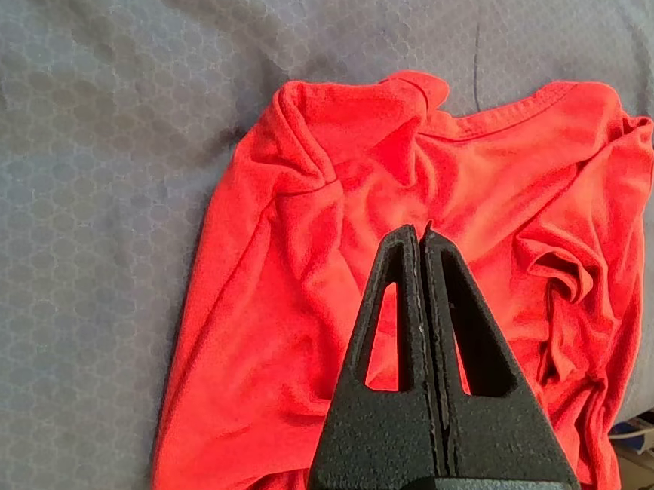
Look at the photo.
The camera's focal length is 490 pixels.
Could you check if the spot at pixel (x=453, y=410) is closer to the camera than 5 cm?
No.
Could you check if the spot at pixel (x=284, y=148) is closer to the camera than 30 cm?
Yes.
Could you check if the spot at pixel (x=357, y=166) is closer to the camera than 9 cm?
No.
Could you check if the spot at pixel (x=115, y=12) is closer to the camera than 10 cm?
No.
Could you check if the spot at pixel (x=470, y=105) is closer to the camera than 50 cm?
Yes.
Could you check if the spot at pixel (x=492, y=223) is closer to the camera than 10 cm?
No.
